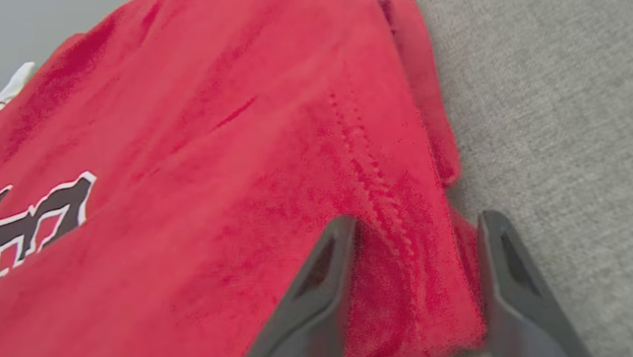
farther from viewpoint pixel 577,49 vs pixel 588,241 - Pixel 577,49.
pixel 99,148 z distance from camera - 8.8 inches.
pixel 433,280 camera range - 3.8 inches.
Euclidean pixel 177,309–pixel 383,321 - 2.3 inches.
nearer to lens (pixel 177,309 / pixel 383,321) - Pixel 383,321.
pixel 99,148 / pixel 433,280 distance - 6.8 inches.
